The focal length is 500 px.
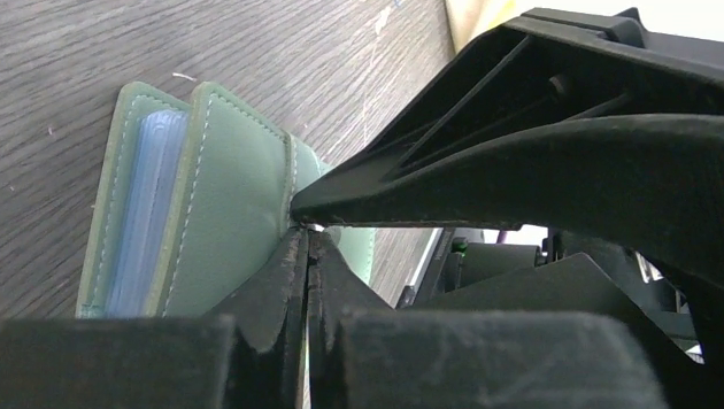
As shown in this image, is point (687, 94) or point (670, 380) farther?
point (670, 380)

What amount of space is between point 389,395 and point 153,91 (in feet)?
0.407

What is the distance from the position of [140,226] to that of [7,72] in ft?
0.147

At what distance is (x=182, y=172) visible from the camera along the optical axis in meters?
0.110

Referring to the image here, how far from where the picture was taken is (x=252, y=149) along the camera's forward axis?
0.131 meters

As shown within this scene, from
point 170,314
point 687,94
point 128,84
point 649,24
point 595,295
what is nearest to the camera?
point 687,94

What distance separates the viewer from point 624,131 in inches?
2.67

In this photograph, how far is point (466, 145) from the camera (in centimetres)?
12.7

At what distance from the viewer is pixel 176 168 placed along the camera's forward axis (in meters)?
0.117

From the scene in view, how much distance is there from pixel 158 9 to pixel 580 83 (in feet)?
0.363

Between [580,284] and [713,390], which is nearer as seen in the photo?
[713,390]

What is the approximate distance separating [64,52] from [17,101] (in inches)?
0.68

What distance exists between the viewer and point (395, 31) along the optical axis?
0.305 m

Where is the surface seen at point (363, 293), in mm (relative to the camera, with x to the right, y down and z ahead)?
(0, 17, 95)

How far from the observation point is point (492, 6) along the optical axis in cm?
38.8

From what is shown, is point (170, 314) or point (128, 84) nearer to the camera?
point (170, 314)

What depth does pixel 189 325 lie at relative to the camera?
0.033 meters

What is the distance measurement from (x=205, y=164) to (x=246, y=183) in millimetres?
17

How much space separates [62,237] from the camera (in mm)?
109

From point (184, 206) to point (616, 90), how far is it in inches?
3.49

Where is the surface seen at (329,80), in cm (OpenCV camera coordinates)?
(-1.5, -5.7, 22.7)

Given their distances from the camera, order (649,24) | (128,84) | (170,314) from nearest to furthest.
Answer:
(170,314) < (128,84) < (649,24)

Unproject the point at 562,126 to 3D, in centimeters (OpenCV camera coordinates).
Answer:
(3.1, -1.2, 7.9)
